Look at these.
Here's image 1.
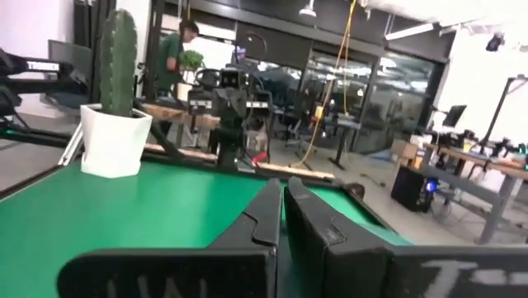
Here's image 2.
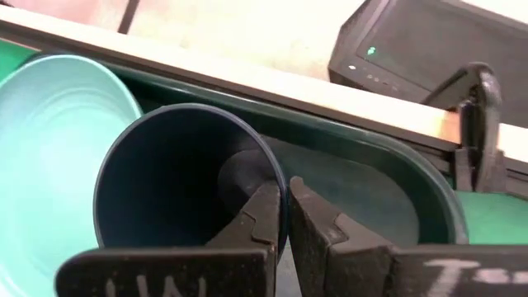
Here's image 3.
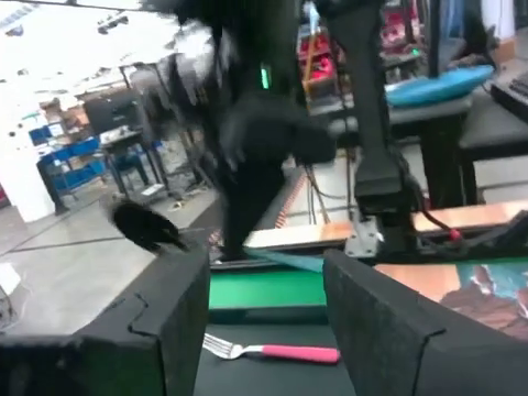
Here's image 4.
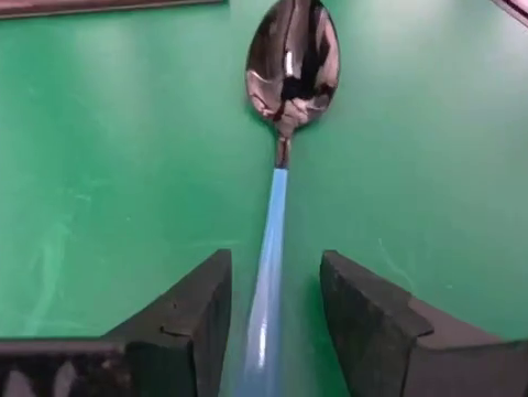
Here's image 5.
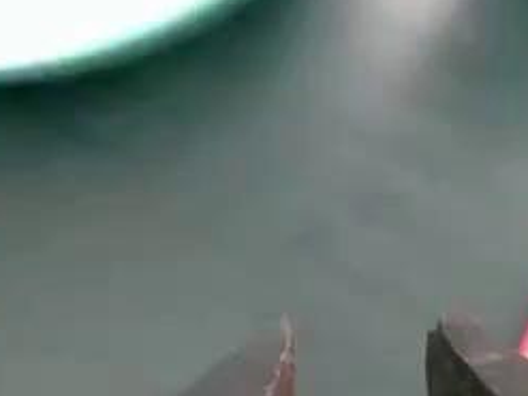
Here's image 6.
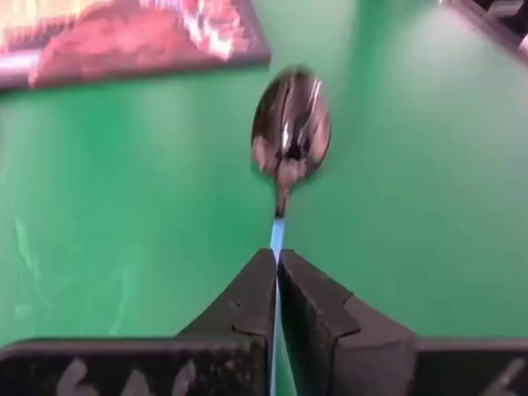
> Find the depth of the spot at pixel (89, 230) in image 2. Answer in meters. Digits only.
0.26
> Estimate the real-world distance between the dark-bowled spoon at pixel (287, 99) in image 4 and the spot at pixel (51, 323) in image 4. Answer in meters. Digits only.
0.12
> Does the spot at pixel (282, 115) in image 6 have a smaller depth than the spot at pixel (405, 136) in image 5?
Yes.
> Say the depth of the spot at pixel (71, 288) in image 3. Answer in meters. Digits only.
2.88
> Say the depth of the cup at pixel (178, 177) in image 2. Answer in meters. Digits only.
0.15
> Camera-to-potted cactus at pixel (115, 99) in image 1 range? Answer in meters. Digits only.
0.58
